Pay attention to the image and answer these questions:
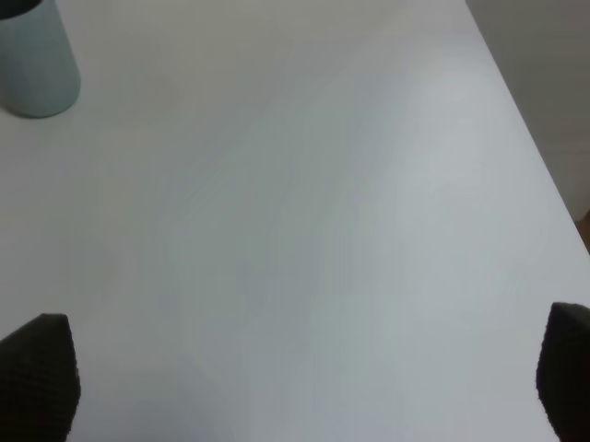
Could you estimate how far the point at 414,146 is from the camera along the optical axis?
44.9 centimetres

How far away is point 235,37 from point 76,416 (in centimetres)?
36.5

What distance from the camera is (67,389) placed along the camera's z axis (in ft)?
0.378

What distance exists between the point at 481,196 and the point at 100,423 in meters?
0.296

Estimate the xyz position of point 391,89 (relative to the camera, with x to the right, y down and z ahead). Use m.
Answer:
(0.083, -0.116, 0.495)

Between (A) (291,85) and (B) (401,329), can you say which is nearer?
(B) (401,329)

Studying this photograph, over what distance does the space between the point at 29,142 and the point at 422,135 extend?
305 mm

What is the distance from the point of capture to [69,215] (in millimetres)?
383

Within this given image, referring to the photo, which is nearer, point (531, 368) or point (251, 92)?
point (531, 368)

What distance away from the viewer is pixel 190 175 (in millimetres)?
414

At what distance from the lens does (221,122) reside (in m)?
0.453

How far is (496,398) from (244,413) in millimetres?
140

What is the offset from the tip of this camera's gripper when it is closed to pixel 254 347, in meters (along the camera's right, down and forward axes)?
(-0.027, 0.044, 0.208)

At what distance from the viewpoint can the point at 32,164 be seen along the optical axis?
41.0 cm

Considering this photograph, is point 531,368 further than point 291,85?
No

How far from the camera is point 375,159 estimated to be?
17.22 inches

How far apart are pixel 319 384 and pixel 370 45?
13.55 inches

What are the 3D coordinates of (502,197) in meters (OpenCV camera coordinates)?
(0.153, -0.018, 0.419)

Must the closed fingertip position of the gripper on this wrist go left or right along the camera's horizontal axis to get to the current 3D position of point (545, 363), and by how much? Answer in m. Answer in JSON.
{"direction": "right", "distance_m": 0.050}

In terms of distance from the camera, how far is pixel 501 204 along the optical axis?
414 mm

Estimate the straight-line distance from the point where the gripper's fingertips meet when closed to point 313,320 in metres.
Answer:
0.224

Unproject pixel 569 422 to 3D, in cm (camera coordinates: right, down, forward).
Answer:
(5.4, 4.0, 11.2)

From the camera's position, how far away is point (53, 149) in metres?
0.421

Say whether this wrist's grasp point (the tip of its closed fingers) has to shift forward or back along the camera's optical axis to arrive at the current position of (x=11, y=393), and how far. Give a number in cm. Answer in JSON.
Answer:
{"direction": "back", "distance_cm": 2.6}

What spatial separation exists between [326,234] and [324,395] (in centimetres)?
11.4
